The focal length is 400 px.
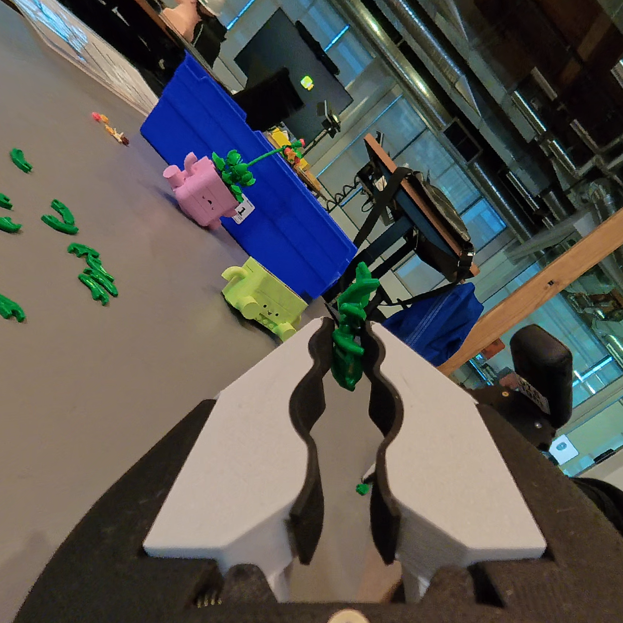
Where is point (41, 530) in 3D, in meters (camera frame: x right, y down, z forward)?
(-0.079, 0.066, 0.121)

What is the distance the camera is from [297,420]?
89 mm

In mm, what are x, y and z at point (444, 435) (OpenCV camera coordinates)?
(29, 27, 80)

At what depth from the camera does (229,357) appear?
291 millimetres

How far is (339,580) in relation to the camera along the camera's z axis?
0.660ft

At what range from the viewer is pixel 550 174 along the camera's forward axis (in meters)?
4.792

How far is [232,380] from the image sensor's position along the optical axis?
271 millimetres

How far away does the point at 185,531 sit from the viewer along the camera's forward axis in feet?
0.211

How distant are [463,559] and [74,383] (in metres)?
0.165

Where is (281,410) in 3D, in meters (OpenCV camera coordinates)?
(-0.006, 0.024, 0.091)

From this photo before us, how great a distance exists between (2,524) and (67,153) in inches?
11.37

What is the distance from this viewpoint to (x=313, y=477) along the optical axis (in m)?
0.072

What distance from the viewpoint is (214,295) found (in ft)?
1.164

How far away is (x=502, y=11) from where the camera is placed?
167.08 inches

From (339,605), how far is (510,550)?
2.9cm

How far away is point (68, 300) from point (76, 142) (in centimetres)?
20.6

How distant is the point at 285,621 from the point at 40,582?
38 millimetres
